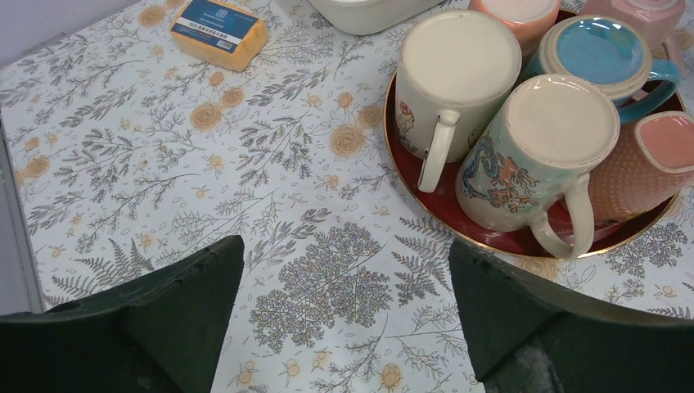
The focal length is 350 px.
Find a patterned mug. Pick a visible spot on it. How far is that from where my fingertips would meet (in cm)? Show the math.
Where the fingertips would meet: at (343, 244), depth ≈ 14.9 cm
Patterned mug: at (536, 151), depth ≈ 23.1 cm
Forward = object depth − fingertip depth = 23.1 − 14.9 = 8.2 cm
Right of the fingertips ≈ 12.6 cm
Down from the fingertips ≈ -5.1 cm
Total distance = √(forward² + right² + down²) = √(8.2² + 12.6² + (-5.1)²) = 15.9 cm
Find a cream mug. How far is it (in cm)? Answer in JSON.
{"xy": [458, 70], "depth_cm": 29.0}
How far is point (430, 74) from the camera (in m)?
0.292
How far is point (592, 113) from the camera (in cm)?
23.6
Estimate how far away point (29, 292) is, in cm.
38.7
